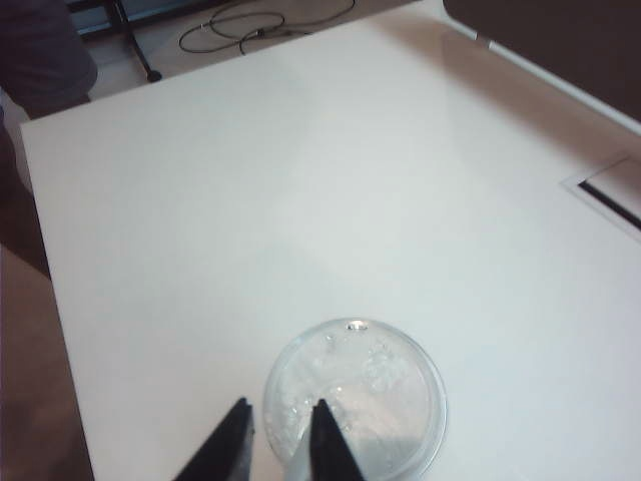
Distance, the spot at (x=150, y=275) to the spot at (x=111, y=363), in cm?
Around 10.0 centimeters, point to point.
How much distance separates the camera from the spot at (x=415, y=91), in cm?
Its depth is about 68.3 centimeters.
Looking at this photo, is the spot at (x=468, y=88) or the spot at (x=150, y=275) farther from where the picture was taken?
The spot at (x=468, y=88), it's more distant.
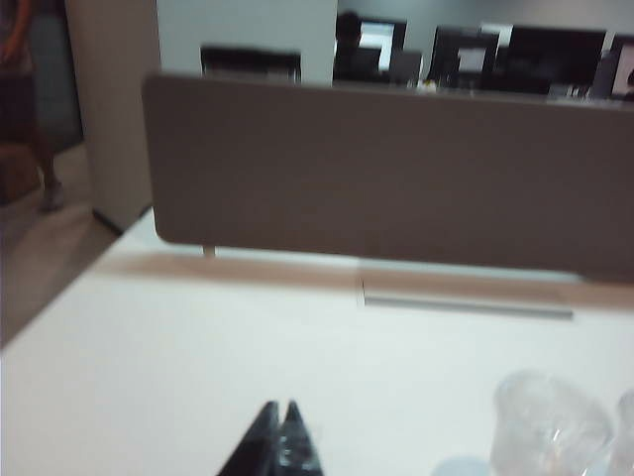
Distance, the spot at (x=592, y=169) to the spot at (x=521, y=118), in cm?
Around 16.8 centimeters, point to point.
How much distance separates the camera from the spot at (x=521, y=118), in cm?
Its depth is about 78.8 centimeters.
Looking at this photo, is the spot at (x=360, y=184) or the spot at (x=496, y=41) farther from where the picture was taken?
The spot at (x=496, y=41), it's more distant.
